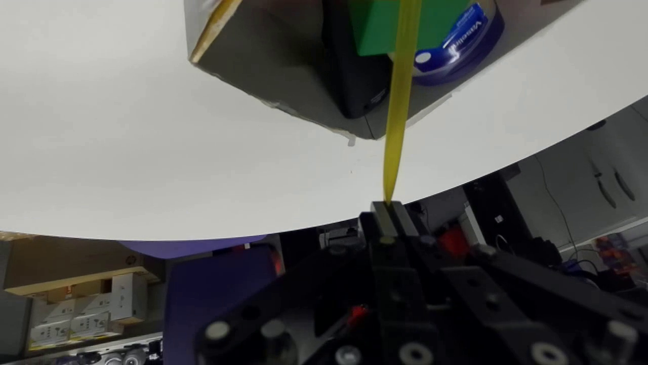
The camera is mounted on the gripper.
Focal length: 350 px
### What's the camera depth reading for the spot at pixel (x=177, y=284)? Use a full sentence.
The picture puts the spot at pixel (x=177, y=284) at a depth of 1.299 m.

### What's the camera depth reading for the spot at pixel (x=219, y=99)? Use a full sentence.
The picture puts the spot at pixel (x=219, y=99) at a depth of 0.355 m.

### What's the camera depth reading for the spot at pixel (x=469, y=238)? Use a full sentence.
The picture puts the spot at pixel (x=469, y=238) at a depth of 3.420 m.

